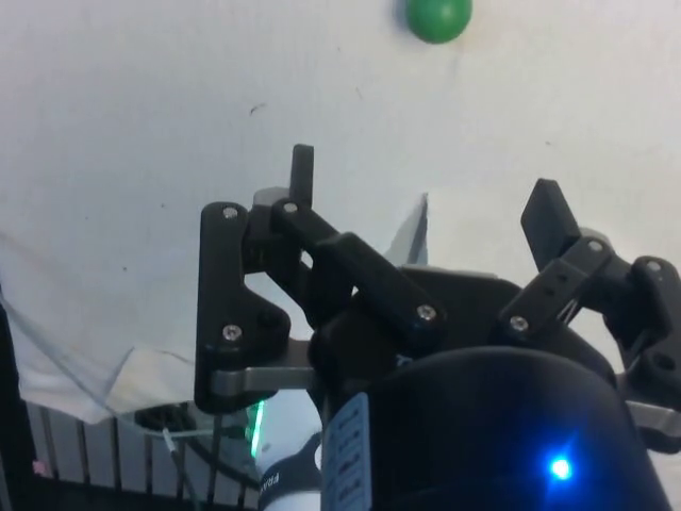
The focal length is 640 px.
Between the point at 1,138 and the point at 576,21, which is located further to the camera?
the point at 1,138

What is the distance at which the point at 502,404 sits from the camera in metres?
0.110

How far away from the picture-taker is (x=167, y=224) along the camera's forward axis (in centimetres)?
57.8

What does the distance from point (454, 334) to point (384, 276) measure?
21 mm

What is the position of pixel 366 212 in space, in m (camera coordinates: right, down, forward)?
(0.021, -0.047, 0.556)

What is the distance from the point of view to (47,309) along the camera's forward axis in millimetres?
653

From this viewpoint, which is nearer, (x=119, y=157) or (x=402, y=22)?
(x=402, y=22)

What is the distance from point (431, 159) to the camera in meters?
0.519

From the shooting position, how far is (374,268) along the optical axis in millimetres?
150

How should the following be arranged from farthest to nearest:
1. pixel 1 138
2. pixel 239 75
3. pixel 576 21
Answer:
pixel 1 138
pixel 239 75
pixel 576 21

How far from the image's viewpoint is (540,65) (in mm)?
465

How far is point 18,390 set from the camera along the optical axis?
0.721 meters

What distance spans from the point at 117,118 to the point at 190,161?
0.064 metres

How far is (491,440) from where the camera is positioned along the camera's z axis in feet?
0.343

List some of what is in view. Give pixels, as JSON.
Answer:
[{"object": "ball", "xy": [437, 15]}]

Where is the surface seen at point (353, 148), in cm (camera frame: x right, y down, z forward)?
(0.9, -9.5, 51.8)

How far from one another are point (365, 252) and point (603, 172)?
0.421 metres

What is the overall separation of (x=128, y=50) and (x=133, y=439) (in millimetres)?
477
